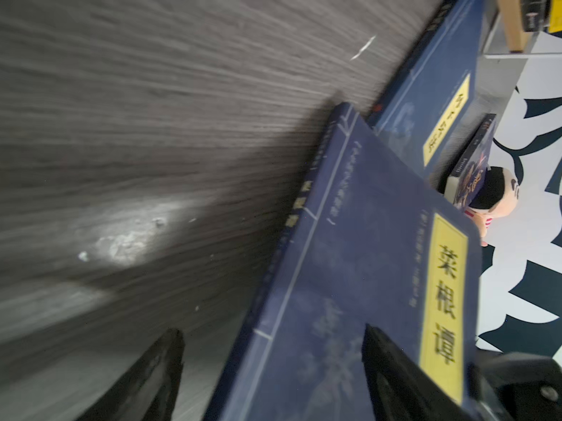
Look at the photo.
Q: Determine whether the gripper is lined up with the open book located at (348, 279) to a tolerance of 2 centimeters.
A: No
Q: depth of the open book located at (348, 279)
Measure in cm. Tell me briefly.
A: Close to 12.2 centimeters.
